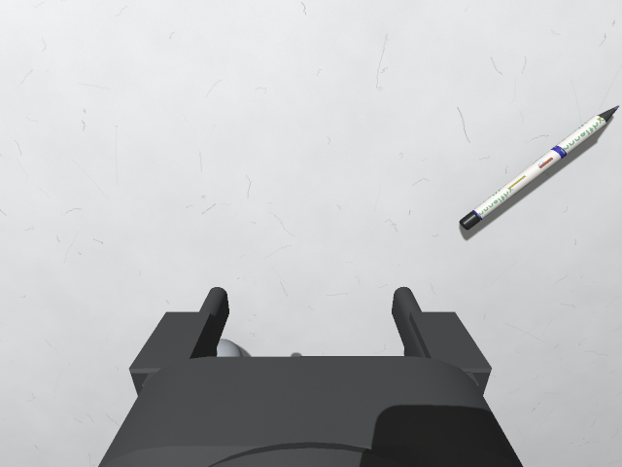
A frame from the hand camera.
Question: Forward distance along the approach axis, fingertips to the surface at [266, 303]?
Answer: 6.5 centimetres

Question: how far away is the pen from the camera in this shot
Answer: 19.7 centimetres

Question: How far apart are the jaw tips and the surface at [171, 51]?
Answer: 15.7 centimetres

Question: Should the TCP slide left or right to align with the pen?
Answer: right

Question: What translation, sideways and vertical only, points the jaws at the surface at [266, 303]?
Answer: left by 3.4 centimetres; down by 4.9 centimetres

Question: Figure out whether the surface at [483, 351] lies left or right of the hand.
Answer: right

